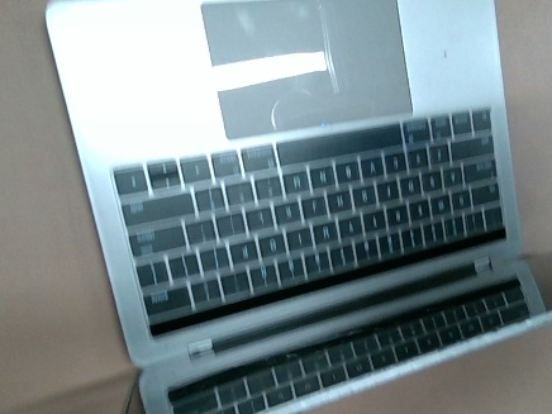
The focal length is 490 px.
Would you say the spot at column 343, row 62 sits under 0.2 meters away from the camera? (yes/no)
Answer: No.
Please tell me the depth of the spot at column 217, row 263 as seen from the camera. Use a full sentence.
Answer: The spot at column 217, row 263 sits 0.311 meters from the camera.
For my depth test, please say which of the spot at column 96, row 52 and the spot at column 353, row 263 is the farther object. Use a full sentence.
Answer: Of the spot at column 96, row 52 and the spot at column 353, row 263, the more remote from the camera is the spot at column 353, row 263.
